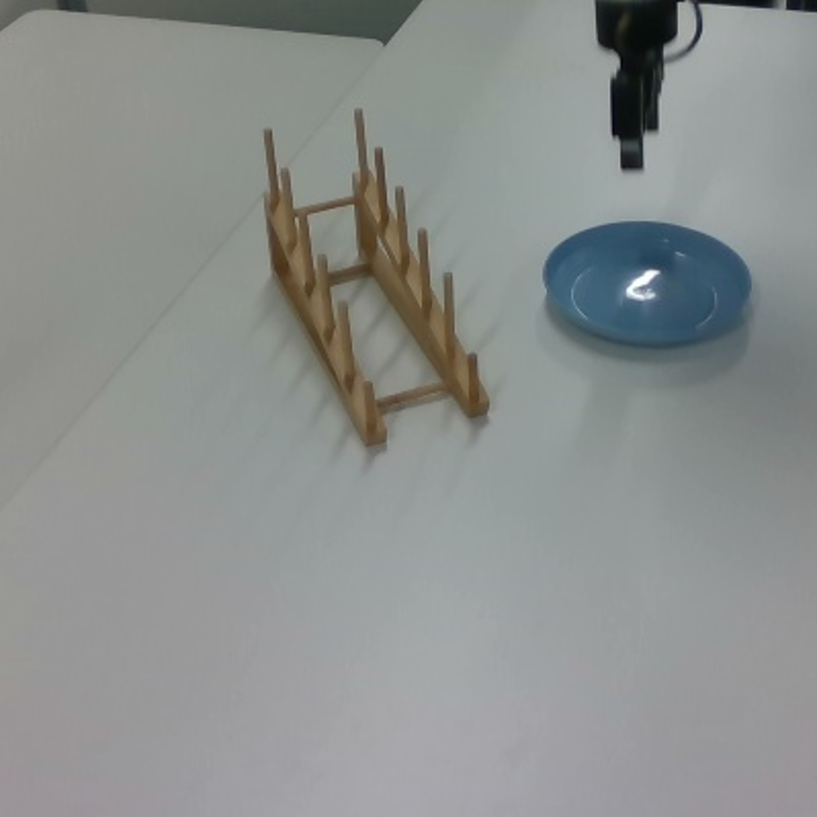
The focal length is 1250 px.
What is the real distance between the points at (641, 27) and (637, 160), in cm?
12.7
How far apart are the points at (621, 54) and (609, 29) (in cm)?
2.6
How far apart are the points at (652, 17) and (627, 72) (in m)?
0.055
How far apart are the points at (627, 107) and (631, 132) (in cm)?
2.4
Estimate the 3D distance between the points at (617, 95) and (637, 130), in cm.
3.8
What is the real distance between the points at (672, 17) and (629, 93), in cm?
8.2
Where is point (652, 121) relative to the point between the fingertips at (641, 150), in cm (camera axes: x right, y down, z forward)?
1.7, -3.3, 2.7
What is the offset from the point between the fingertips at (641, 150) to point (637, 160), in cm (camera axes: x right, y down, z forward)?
-1.6, 1.7, -5.3
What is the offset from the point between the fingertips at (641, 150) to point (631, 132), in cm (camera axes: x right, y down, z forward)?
-2.9, -0.5, -8.4
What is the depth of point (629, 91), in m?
1.153
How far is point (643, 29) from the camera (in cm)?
115.1
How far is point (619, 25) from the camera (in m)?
1.156
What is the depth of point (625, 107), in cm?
116.0
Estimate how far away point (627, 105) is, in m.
1.159
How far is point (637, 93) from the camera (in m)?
1.151
